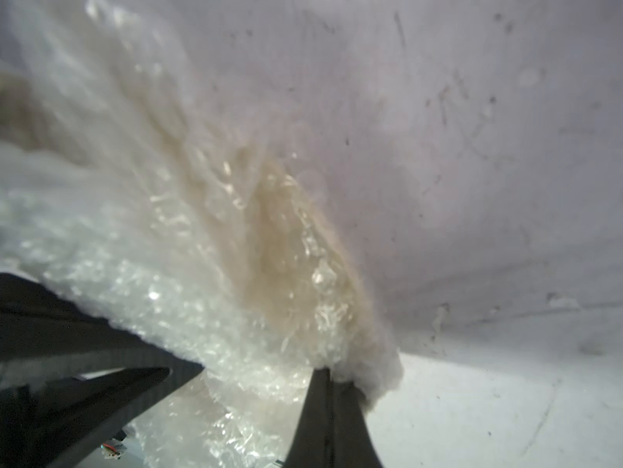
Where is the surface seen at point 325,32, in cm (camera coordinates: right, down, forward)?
(0.4, -4.6, 6.4)

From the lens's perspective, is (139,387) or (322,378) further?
(139,387)

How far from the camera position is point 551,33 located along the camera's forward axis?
4.9cm

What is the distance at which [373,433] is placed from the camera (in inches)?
5.25

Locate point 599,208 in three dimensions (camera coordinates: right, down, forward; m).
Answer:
(0.069, -0.006, 0.058)

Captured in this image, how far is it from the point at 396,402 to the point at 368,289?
0.06m

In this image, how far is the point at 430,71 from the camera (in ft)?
0.20

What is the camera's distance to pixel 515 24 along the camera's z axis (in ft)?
0.17

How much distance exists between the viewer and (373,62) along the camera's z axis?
63 mm

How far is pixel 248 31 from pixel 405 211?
63mm

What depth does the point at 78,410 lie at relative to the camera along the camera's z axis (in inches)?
4.20

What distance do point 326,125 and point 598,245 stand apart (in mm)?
76

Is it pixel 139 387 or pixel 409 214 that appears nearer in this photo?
pixel 409 214

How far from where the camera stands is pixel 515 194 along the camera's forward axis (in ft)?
0.21

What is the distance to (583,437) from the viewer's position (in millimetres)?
87

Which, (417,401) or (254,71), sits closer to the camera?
(254,71)

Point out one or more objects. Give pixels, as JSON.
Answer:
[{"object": "bubble wrap", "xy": [185, 291]}]

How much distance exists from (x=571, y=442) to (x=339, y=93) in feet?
0.46
